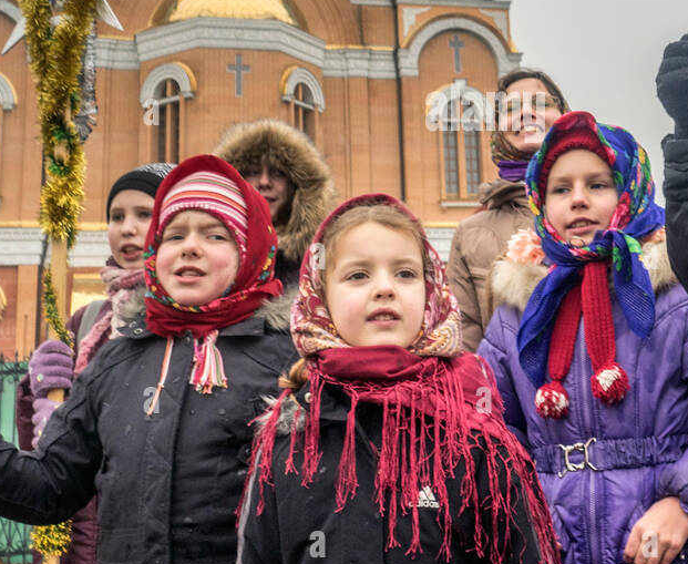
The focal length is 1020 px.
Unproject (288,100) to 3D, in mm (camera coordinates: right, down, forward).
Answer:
(-1251, -4105, 23029)

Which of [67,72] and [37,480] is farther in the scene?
[67,72]

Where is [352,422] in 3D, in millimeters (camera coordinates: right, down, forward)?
(21, 276, 2077)

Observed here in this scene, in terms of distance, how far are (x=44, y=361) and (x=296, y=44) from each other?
67.5 feet

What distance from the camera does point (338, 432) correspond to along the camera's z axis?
2126 mm

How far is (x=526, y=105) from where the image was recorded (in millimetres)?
3727

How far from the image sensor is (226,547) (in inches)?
101

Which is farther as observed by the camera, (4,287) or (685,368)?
(4,287)

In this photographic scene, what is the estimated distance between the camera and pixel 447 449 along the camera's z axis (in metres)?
2.04

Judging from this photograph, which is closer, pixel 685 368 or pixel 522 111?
pixel 685 368

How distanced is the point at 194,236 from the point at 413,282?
78cm

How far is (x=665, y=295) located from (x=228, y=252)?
116 centimetres

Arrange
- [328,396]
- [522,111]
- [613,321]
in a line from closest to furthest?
[328,396]
[613,321]
[522,111]

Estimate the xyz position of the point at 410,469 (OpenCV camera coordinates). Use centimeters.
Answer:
(13, 36, 201)

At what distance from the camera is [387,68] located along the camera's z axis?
983 inches

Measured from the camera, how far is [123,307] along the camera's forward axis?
311 centimetres

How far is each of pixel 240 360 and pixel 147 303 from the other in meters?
0.30

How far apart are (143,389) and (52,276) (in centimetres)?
122

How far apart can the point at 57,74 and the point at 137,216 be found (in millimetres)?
660

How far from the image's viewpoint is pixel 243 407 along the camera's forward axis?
265 centimetres

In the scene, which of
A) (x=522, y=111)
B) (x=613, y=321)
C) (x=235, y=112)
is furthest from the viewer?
(x=235, y=112)

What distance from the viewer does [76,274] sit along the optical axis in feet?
73.1

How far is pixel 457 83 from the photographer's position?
2486 centimetres
